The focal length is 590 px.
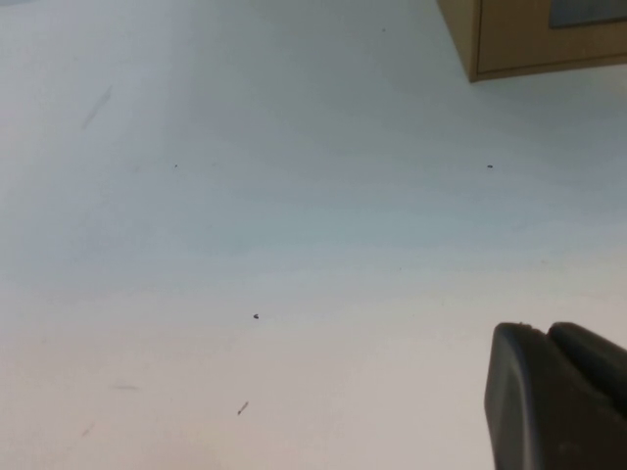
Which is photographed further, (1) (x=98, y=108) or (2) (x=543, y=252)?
(1) (x=98, y=108)

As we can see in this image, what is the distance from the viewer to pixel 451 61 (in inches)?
14.46

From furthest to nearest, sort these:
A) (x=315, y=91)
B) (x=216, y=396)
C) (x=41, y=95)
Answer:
(x=41, y=95) > (x=315, y=91) > (x=216, y=396)

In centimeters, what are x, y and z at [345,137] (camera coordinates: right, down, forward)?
(1.6, -5.7, 32.7)

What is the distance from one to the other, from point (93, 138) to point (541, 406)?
35.1cm

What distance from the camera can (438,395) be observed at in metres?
0.20

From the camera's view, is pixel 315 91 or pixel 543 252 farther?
pixel 315 91

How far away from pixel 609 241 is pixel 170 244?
0.632ft

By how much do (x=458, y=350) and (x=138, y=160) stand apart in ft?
0.73

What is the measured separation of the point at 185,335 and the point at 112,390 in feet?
0.11

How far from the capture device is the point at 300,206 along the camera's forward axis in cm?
29.0

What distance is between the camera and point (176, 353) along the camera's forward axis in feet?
0.77

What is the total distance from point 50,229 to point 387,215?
17.6 cm

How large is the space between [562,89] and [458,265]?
5.61 inches

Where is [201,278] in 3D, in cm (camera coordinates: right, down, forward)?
(-5.1, 1.7, 26.5)

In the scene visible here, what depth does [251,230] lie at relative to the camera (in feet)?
0.93

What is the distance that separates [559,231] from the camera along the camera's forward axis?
24.8 cm

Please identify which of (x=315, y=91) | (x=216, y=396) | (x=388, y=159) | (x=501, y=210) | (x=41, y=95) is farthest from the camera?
(x=41, y=95)

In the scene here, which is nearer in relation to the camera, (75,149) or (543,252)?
(543,252)

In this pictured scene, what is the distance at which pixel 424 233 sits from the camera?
0.26 meters

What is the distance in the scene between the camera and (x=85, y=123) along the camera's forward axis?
0.40 meters

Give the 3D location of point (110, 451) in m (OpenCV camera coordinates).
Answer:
(-0.072, 0.074, 0.210)

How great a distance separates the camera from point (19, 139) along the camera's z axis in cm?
39.6
